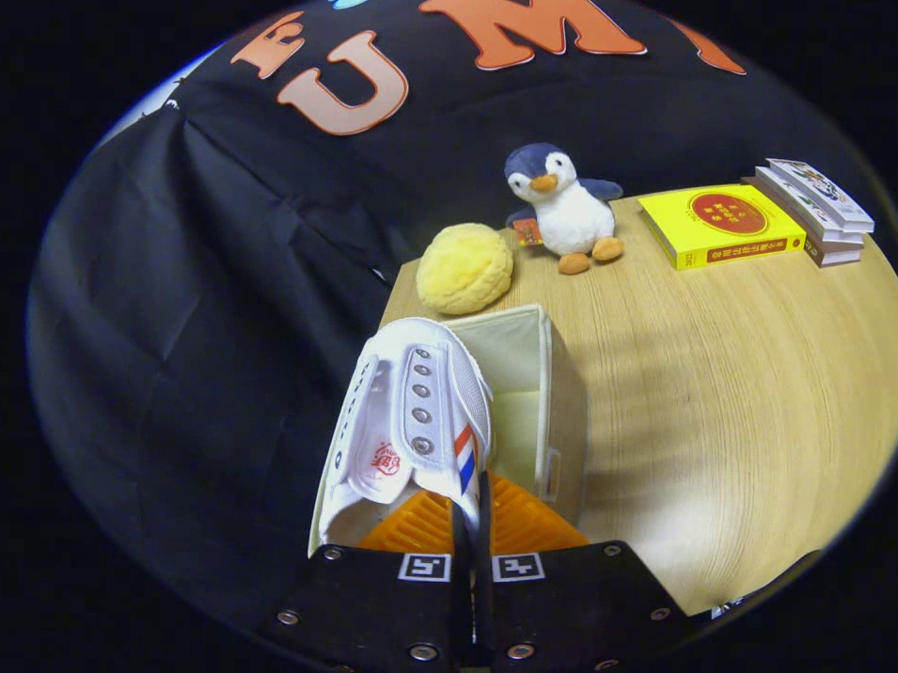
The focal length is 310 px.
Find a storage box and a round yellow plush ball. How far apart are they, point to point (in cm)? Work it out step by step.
Storage box: pixel (512, 340), depth ≈ 25.8 cm
Round yellow plush ball: pixel (463, 276), depth ≈ 42.7 cm
Offset across the image ≈ 11.8 cm
Depth offset = 42.7 - 25.8 = 16.9 cm
Distance = sqrt(offset across the image^2 + depth offset^2) = sqrt(11.8^2 + 16.9^2) = 20.6 cm
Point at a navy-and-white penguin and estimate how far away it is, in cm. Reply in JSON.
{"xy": [575, 220], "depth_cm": 38.0}
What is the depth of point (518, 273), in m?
0.50
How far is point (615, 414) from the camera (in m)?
0.30
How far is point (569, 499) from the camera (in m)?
0.21
